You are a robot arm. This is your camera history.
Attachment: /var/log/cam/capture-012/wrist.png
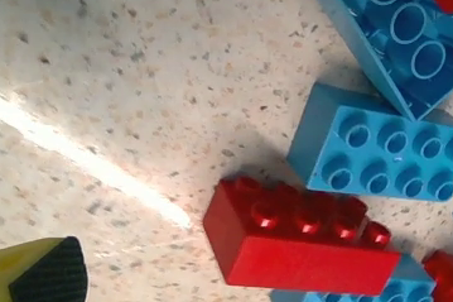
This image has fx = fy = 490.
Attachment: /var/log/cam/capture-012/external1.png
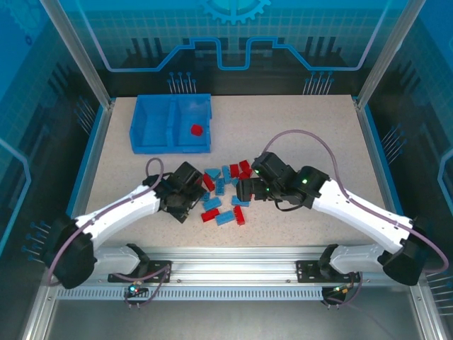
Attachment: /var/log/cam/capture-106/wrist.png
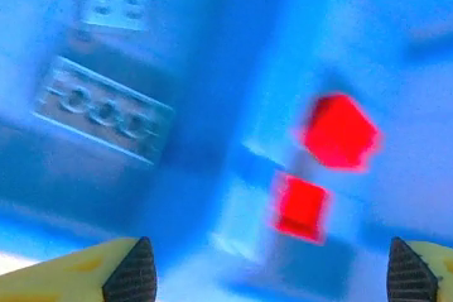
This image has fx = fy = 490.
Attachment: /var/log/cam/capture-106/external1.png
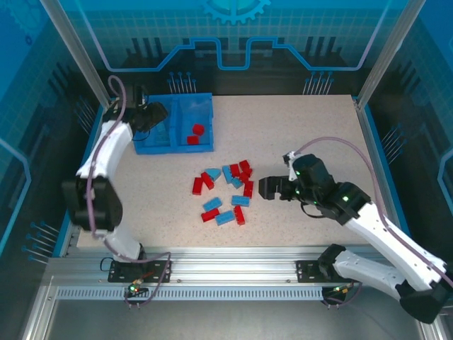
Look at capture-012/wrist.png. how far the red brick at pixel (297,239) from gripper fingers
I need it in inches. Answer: It measures 2.6 inches.
